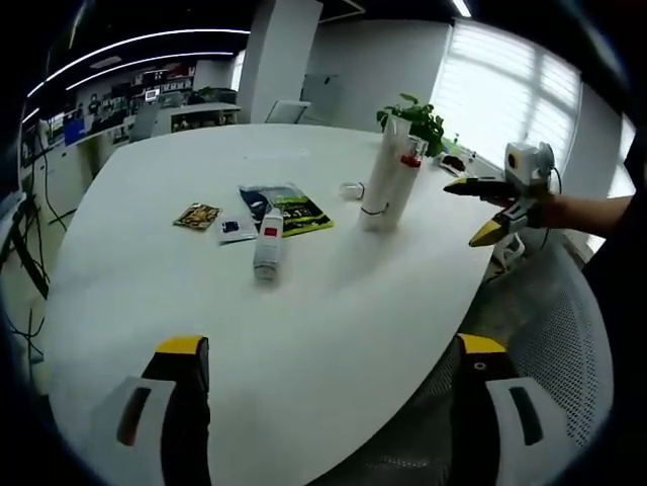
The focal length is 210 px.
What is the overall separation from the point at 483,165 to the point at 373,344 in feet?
8.075

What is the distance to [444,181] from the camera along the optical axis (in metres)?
0.816

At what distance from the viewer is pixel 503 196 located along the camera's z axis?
264 mm

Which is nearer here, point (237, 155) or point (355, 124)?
point (237, 155)

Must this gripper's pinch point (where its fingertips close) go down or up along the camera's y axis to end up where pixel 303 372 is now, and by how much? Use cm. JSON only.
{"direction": "down", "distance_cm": 6.3}

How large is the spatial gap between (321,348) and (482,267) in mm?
360

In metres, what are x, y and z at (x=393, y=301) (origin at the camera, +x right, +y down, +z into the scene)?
(0.080, 0.072, 0.246)

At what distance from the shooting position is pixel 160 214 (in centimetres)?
27.5

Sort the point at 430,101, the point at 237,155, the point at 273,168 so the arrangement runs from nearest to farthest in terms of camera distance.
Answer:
the point at 273,168 → the point at 237,155 → the point at 430,101

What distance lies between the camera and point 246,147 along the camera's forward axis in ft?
1.977

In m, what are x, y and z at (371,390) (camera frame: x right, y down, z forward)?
(0.039, 0.133, 0.156)

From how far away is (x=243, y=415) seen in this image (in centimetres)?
11.7

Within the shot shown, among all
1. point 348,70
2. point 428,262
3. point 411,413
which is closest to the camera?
point 411,413

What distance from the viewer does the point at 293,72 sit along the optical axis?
2252 mm

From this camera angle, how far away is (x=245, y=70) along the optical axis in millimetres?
2118

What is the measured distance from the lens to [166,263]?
210mm

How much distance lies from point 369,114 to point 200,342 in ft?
10.371

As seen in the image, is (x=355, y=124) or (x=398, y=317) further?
(x=355, y=124)

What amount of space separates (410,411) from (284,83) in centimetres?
325.1

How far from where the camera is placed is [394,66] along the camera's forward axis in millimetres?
2017

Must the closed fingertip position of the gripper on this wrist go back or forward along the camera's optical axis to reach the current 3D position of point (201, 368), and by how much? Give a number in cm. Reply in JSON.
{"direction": "back", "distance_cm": 5.2}

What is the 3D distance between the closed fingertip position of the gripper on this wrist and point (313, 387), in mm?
79

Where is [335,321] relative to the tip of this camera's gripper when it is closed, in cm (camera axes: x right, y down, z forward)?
(1.0, 3.1, 8.6)

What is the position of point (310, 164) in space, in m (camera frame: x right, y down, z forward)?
(-0.048, -0.214, 0.561)

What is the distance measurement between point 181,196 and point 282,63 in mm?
2890

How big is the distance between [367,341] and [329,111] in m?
3.609

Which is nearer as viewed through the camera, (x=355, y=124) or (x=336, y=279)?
(x=336, y=279)
